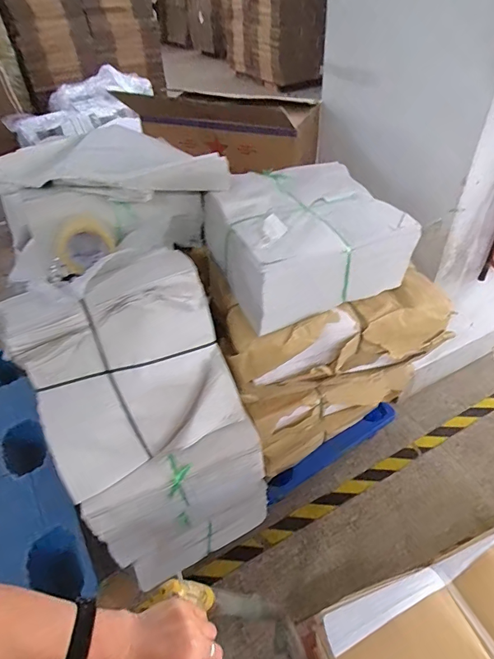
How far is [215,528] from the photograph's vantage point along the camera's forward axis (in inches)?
43.98

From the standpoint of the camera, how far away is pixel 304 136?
1.41m

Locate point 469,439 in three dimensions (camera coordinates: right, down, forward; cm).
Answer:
(87.4, 43.0, 156.6)

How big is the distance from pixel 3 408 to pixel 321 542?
129.9cm

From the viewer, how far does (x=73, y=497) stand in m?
0.79

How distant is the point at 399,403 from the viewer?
5.465 ft

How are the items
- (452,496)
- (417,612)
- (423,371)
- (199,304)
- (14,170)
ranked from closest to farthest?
(417,612) → (199,304) → (14,170) → (452,496) → (423,371)

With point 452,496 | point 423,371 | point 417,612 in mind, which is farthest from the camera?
point 423,371

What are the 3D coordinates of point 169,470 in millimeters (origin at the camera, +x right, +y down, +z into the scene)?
(-164, 299, 845)

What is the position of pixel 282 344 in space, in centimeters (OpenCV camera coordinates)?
(7.5, 3.3, 85.4)

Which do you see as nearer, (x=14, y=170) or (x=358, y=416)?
(x=14, y=170)

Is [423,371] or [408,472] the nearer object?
[408,472]

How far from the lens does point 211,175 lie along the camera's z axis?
3.051 ft

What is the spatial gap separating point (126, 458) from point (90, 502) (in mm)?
105

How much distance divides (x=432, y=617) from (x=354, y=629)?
0.375ft

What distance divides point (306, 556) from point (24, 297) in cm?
112.5

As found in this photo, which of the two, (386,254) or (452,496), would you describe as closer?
(386,254)

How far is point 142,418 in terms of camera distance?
2.645 feet

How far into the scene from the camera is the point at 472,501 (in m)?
1.37

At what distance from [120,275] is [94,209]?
0.16 m

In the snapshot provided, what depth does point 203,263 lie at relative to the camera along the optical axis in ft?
3.38

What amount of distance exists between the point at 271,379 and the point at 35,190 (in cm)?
64.2

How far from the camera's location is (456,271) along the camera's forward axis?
130.9 cm
